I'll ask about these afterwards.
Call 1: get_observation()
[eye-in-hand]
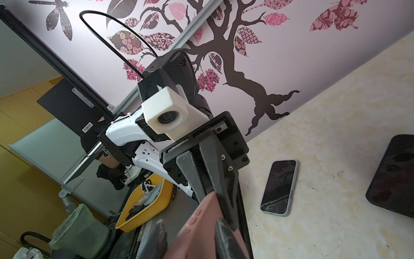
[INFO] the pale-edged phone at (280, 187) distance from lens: 19.5 inches
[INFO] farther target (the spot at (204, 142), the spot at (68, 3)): The spot at (68, 3)
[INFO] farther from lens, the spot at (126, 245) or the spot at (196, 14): The spot at (126, 245)
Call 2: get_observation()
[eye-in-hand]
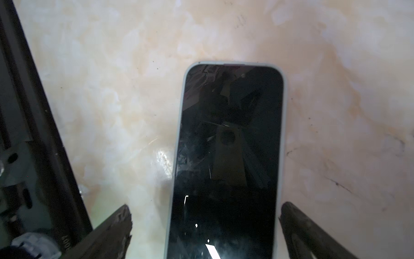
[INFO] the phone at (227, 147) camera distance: 4.3 inches
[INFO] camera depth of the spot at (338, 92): 4.4 inches
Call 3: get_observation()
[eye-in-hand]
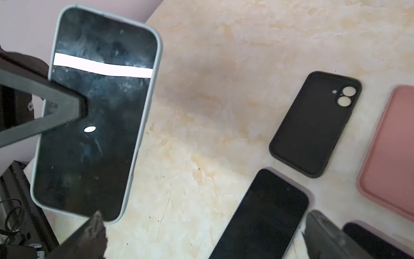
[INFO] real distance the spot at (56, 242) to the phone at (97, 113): 15.1 inches
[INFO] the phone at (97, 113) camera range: 6.3 inches
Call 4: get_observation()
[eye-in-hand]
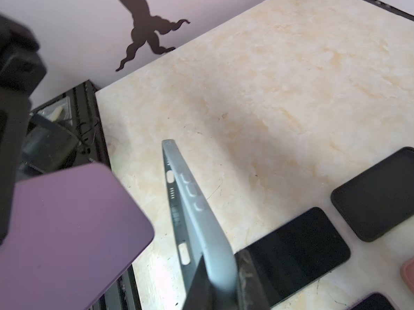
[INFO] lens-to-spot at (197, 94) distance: 20.6 inches
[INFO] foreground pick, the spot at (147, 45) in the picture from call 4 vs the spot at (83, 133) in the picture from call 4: The spot at (83, 133) in the picture from call 4
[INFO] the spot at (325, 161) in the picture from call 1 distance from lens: 18.6 inches
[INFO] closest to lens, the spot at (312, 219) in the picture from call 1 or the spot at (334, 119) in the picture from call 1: The spot at (312, 219) in the picture from call 1
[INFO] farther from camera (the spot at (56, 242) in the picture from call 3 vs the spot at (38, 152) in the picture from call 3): The spot at (56, 242) in the picture from call 3
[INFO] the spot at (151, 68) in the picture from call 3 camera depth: 6.0 inches
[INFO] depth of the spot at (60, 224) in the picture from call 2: 4.9 inches
